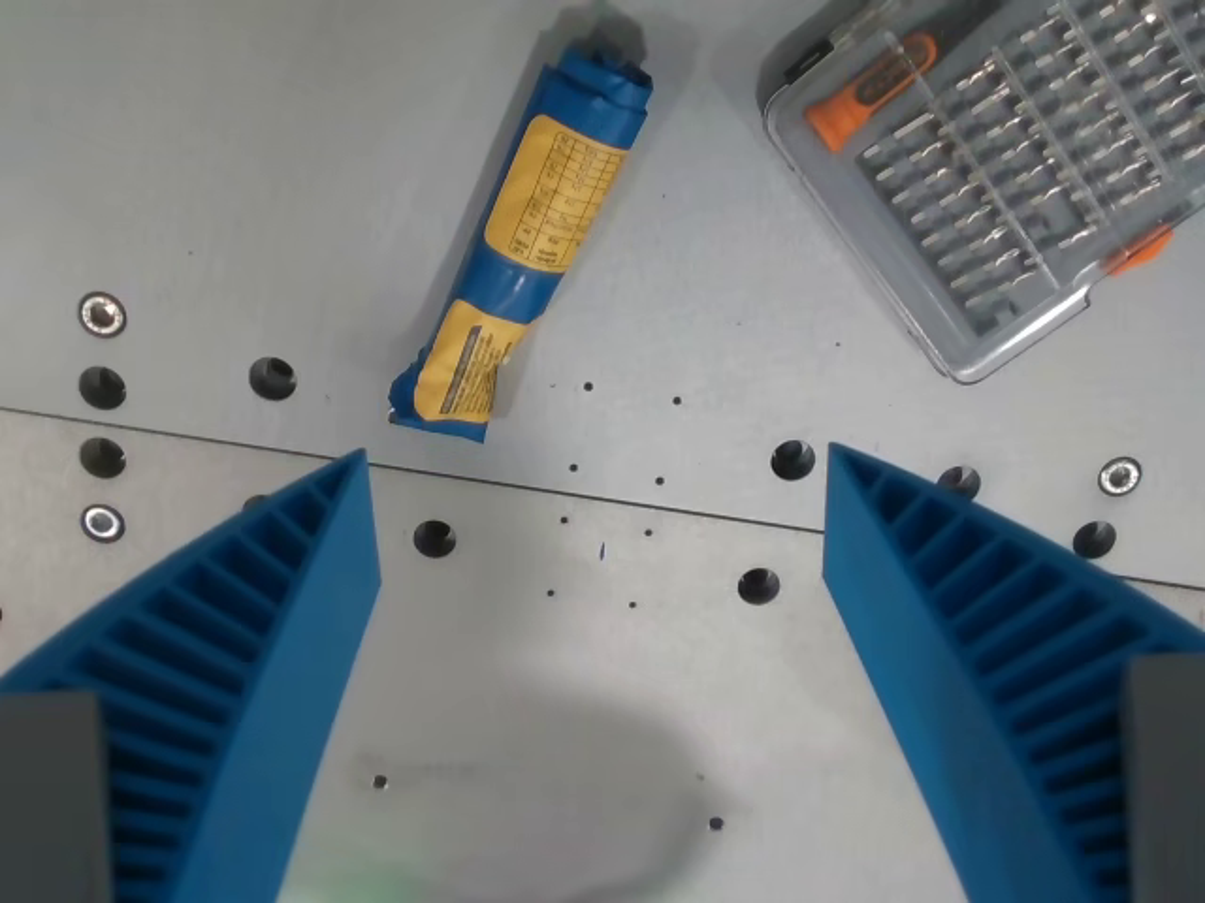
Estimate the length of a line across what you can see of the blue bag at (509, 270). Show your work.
Physical size: about 15.0 cm
Endpoints: (432, 432), (613, 55)
Size in pixels = sqrt((613 - 432)^2 + (432 - 55)^2) = 418 px
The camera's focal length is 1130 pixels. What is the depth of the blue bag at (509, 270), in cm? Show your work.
Distance from the camera = focal length * physical size / size in pixels = 1130 * 15.0 / 418 = 40.6 cm
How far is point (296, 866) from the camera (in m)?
0.56
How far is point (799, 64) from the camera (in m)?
0.40
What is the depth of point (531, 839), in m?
0.56
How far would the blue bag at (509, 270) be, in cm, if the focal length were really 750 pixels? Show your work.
Distance from the camera = focal length * physical size / size in pixels = 750 * 15.0 / 418 = 26.9 cm
